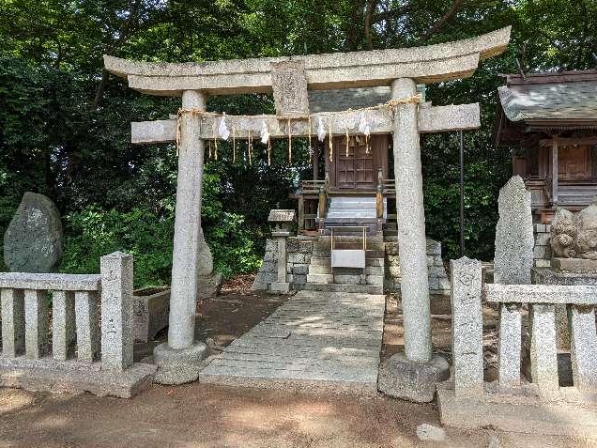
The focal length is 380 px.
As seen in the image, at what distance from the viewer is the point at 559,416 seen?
3132 mm

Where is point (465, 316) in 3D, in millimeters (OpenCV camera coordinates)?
(1495, 826, 3442)

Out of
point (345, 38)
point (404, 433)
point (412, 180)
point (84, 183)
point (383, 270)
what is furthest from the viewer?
point (345, 38)

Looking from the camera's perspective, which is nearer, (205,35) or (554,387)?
(554,387)

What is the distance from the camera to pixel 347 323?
630 cm

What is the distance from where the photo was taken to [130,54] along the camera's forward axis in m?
13.8

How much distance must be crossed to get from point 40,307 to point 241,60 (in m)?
3.52

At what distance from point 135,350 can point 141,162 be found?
10.3 meters

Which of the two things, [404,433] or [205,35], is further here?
[205,35]

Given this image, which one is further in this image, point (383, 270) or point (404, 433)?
point (383, 270)

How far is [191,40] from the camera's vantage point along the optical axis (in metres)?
15.0

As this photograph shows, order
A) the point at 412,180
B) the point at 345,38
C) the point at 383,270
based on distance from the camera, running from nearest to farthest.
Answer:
1. the point at 412,180
2. the point at 383,270
3. the point at 345,38

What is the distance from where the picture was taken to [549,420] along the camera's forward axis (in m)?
3.10

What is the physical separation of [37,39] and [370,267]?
13.6 m

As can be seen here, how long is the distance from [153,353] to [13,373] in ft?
4.58

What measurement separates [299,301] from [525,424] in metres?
5.38

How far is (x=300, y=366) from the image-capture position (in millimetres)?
4299

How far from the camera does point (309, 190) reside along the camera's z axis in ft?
41.5

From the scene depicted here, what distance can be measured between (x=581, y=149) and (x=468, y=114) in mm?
10984

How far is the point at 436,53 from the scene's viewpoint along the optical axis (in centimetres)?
396

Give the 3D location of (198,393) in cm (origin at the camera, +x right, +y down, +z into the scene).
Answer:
(-103, 175, 393)

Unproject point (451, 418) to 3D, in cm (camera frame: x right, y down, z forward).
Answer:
(129, 165, 325)

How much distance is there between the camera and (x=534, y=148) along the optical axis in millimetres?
13110
